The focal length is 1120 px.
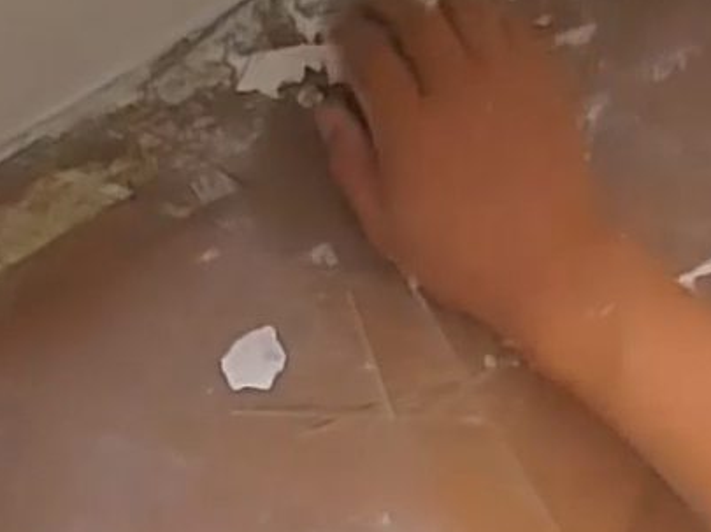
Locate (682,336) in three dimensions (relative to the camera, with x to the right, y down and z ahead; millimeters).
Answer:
(117, 26, 414)

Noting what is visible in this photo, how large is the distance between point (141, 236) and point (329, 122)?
0.10 metres

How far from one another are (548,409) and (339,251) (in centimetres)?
12.1

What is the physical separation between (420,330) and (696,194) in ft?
0.45

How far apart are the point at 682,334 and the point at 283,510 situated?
7.88 inches

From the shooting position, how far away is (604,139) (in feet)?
1.74

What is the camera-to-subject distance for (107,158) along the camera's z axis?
0.53 metres

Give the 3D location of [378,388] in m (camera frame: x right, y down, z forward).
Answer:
(0.010, 0.057, 0.520)

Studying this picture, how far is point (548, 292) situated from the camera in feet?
1.45

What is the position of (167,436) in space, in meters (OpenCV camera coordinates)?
(-0.089, 0.080, 0.519)

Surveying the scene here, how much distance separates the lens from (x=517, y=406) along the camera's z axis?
1.717 feet

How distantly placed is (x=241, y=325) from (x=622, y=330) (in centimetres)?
18.1

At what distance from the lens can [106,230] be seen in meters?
0.53

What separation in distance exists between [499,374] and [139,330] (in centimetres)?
17.0

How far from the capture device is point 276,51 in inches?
20.88

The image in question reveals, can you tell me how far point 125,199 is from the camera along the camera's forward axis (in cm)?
52.7

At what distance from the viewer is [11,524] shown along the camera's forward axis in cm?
51.6

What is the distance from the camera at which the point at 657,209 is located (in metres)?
0.53
